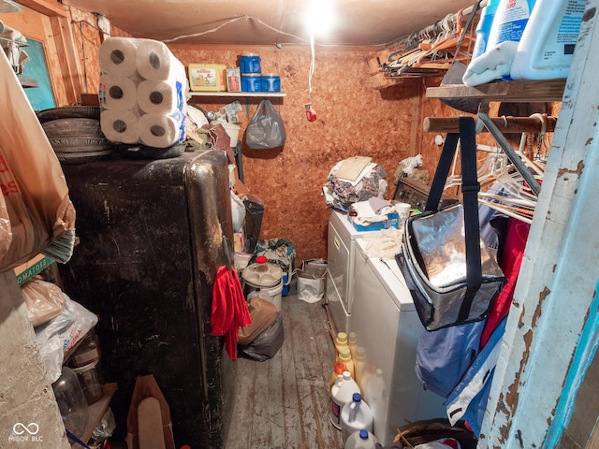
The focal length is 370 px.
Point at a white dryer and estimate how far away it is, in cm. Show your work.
Pixel: (388, 346)
Edge pixels: (364, 239), (403, 427)
Apparent size = √((403 - 364)² + (427 - 239)²) = 192 px
Actual size ≈ 82.4 cm
Distance = focal length × actual size / apparent size = 370 × 82.4 / 192 = 158.8 cm
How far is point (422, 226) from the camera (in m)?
1.099
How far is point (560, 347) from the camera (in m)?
0.679
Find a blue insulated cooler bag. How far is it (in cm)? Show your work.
Pixel: (450, 248)
Edge pixels: (445, 326), (461, 117)
Apparent size = √((461 - 445)² + (326 - 117)²) = 210 px
Actual size ≈ 56.8 cm
Distance = focal length × actual size / apparent size = 370 × 56.8 / 210 = 100.1 cm
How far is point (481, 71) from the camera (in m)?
0.806
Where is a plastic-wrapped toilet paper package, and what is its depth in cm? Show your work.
Pixel: (141, 93)
Edge pixels: (125, 37), (157, 147)
Apparent size = √((157 - 125)² + (147 - 37)²) = 115 px
Actual size ≈ 42.9 cm
Distance = focal length × actual size / apparent size = 370 × 42.9 / 115 = 138.0 cm
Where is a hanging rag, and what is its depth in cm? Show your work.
Pixel: (228, 309)
Edge pixels: (226, 267), (231, 359)
Apparent size = √((231 - 226)² + (359 - 267)²) = 92 px
Actual size ≈ 38.9 cm
Distance = focal length × actual size / apparent size = 370 × 38.9 / 92 = 156.4 cm
